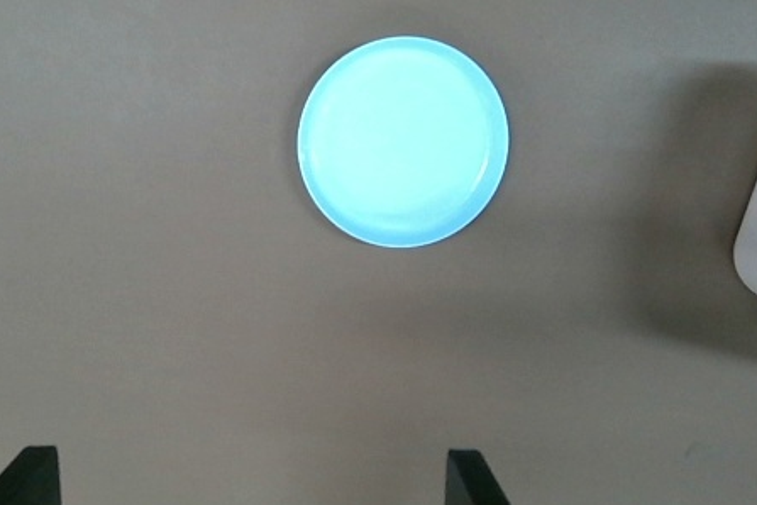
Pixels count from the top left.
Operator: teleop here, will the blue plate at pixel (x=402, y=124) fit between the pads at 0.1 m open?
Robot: no
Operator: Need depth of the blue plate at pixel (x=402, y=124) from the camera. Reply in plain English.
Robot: Seen from the camera, the blue plate at pixel (x=402, y=124) lies at a depth of 0.588 m.
